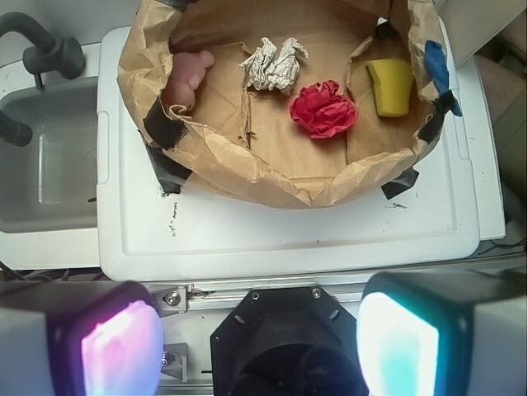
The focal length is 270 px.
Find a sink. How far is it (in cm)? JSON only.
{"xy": [49, 157], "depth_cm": 37.5}
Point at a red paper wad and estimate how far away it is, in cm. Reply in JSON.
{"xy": [323, 110], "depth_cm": 24.8}
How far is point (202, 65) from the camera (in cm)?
27.6
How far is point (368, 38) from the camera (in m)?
0.268
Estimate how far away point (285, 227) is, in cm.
28.4
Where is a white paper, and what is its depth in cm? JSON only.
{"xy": [274, 65], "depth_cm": 25.6}
